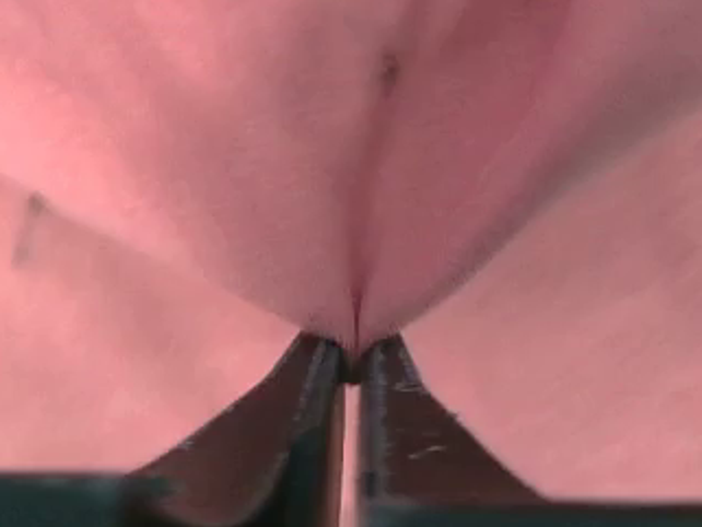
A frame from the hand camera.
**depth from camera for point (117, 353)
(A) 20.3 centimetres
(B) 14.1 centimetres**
(A)

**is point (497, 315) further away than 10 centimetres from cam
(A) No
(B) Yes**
(B)

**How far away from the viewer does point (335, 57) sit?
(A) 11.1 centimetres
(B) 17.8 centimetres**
(B)

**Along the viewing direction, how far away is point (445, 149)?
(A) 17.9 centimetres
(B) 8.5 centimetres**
(A)

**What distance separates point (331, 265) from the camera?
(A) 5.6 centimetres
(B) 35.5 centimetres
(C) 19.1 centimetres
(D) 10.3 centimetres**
(C)

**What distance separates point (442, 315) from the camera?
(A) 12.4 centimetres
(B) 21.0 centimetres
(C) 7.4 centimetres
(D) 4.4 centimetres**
(B)

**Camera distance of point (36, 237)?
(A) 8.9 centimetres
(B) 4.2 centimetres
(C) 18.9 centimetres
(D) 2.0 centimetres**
(C)

